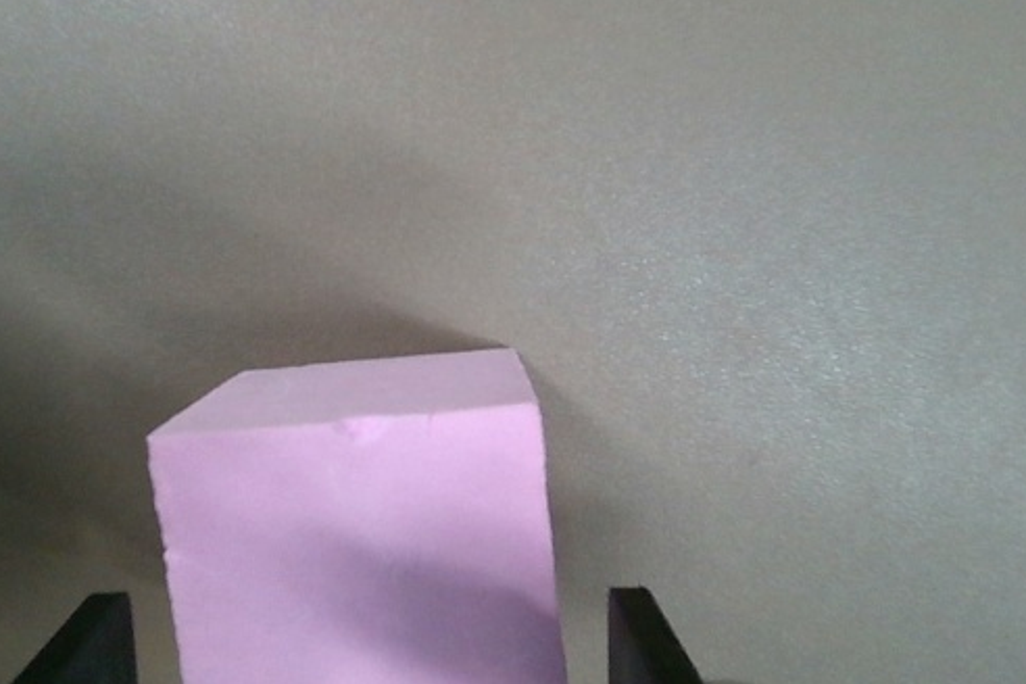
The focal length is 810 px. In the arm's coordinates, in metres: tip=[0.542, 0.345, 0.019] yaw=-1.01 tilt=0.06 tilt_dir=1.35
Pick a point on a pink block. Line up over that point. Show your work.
Pink block: at (359, 576)
Where the gripper would land: (373, 601)
Error right in the image ≈ 0.002 m
Error up in the image ≈ 0.021 m
Image right, in the arm's axes = (cos(yaw), sin(yaw)) = (cos(-1.01), sin(-1.01)) = (0.532, -0.847)
Image up, in the arm's axes = (-sin(yaw), cos(yaw)) = (0.847, 0.532)
Move = error right × image right + error up × image up = 0.002 × (0.532, -0.847) + 0.021 × (0.847, 0.532) = (0.019, 0.009) m
Goal = tip + move = (0.542, 0.345) + (0.019, 0.009) = (0.561, 0.354) m
Distance to move = √(0.019² + 0.009²) = 0.021 m
Lined up already (within 0.02 m)? 0.021 ≥ 0.02, so no
